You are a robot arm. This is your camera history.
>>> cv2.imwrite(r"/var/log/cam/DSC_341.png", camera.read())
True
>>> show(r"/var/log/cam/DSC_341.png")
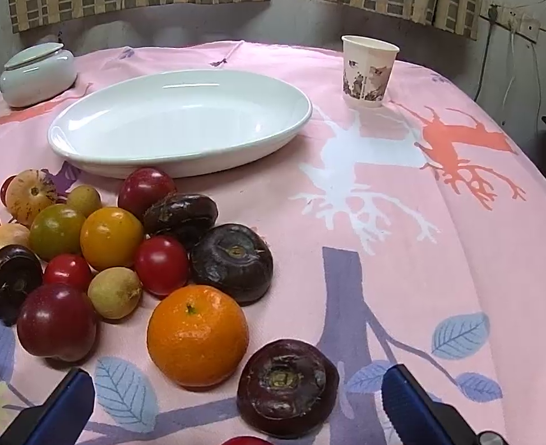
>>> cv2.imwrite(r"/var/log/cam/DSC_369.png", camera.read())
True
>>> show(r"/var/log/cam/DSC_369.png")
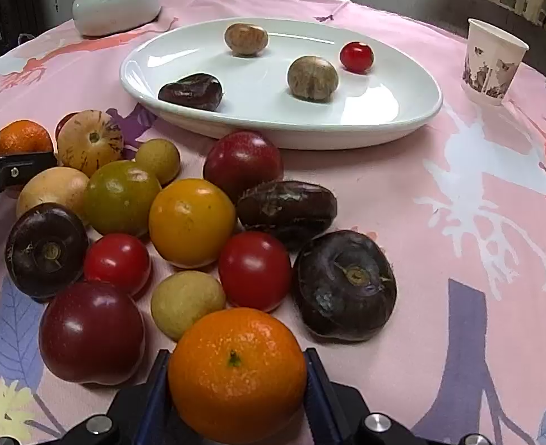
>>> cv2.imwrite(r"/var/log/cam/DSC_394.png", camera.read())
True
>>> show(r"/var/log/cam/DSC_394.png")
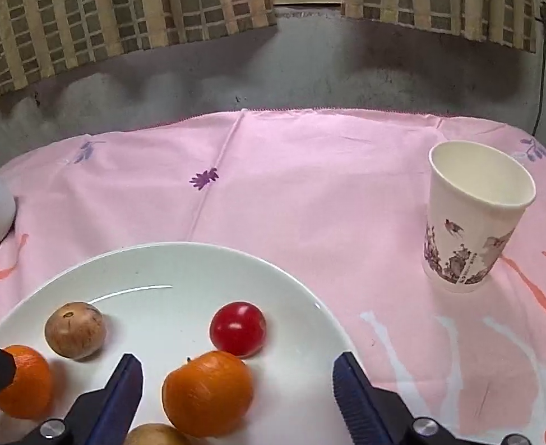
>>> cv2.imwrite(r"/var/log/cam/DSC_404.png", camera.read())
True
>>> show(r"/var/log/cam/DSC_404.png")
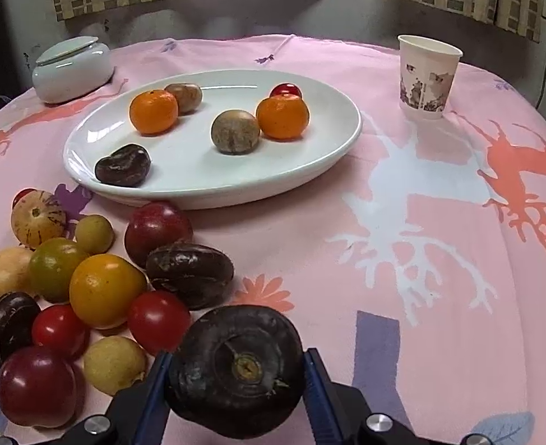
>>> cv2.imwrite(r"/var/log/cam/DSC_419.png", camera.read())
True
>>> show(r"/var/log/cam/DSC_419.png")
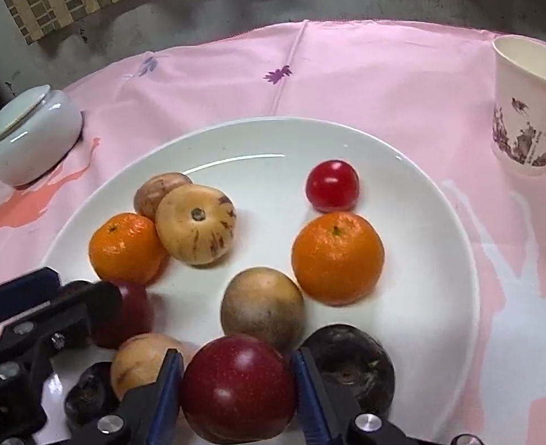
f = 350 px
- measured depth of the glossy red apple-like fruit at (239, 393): 9.5 centimeters
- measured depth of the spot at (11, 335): 7.5 centimeters
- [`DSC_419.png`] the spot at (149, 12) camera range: 81.7 centimeters
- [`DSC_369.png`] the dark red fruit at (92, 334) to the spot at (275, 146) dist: 12.0 centimeters
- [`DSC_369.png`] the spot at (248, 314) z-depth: 10.3 centimeters
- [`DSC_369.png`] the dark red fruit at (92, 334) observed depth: 9.4 centimeters
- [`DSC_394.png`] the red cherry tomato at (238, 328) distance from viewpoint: 17.6 centimeters
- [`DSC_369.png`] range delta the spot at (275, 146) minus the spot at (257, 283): 4.2 centimeters
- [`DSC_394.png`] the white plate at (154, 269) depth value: 22.5 centimeters
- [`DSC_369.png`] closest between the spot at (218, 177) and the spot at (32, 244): The spot at (32, 244)
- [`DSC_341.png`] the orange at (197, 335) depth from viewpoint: 12.7 centimeters
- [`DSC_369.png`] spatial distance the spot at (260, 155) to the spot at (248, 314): 8.2 centimeters
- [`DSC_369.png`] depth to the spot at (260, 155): 16.0 centimeters
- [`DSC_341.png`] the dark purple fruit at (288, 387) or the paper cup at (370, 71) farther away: The paper cup
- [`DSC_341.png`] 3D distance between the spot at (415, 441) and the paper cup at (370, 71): 39.4 centimeters
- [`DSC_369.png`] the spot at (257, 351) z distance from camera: 9.2 centimeters
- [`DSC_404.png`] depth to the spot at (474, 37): 79.2 centimeters
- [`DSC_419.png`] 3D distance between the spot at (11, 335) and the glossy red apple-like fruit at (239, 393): 7.2 centimeters
